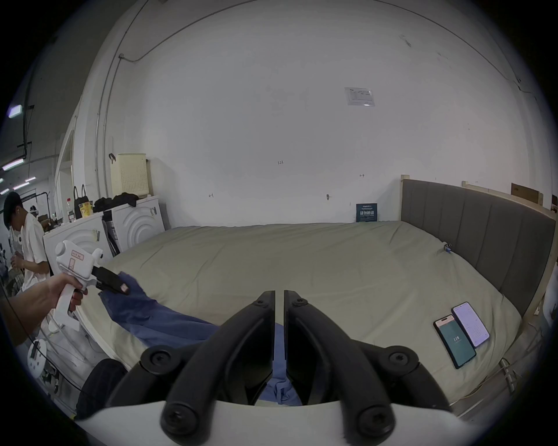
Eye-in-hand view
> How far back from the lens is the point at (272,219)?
132.4 cm
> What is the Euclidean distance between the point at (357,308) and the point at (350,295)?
5.8 cm
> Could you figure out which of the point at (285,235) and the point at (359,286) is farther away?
the point at (285,235)
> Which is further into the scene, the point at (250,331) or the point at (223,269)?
the point at (223,269)
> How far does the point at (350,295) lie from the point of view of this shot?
43.3 cm
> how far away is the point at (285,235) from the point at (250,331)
91.3 cm
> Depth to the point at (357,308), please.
37.8 cm
